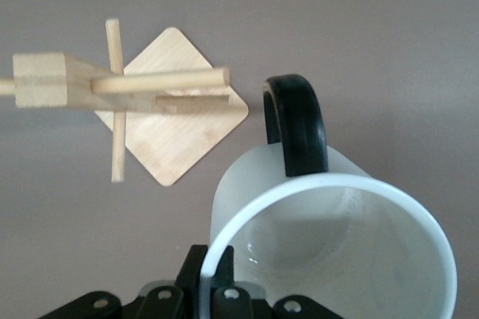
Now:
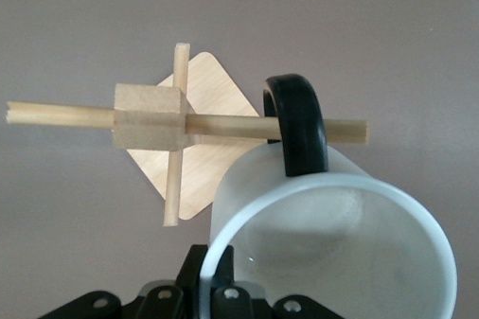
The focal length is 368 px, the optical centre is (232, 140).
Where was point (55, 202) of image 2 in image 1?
[49, 179]
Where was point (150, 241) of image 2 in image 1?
[137, 208]
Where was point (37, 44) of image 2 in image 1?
[17, 36]
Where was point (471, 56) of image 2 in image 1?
[435, 5]
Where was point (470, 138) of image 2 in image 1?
[437, 87]
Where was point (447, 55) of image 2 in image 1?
[409, 7]
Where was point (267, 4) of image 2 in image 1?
out of view
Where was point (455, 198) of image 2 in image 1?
[426, 147]
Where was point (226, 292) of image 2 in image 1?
on the gripper
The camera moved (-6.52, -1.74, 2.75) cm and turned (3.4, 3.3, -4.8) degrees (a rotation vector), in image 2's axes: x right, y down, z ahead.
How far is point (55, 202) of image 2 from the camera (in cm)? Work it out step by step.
Match in image 1: (49, 179)
Lens distortion: small
Corrected for the turn = (49, 179) rotated by (-3.4, -3.3, 4.8) degrees = (17, 186)
Shift in x = 17 - 55 = -38 px
Pixels from centre = 17 - 232 = -215 px
Depth = (focal length · move right - pixels from centre · move ahead) / shift = (368 · (-6.52) - (-215) · 2.75) / (-38) = (-2399.36 - (-591.25)) / (-38) = -1808.11 / (-38) = 47.6 cm
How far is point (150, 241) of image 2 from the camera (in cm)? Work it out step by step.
Match in image 1: (137, 208)
Lens distortion: small
Corrected for the turn = (137, 208) rotated by (-3.4, -3.3, 4.8) degrees = (106, 223)
Shift in x = 106 - 150 = -44 px
Pixels from centre = 106 - 232 = -126 px
Depth = (focal length · move right - pixels from centre · move ahead) / shift = (368 · (-6.52) - (-126) · 2.75) / (-44) = (-2399.36 - (-346.5)) / (-44) = -2052.86 / (-44) = 46.7 cm
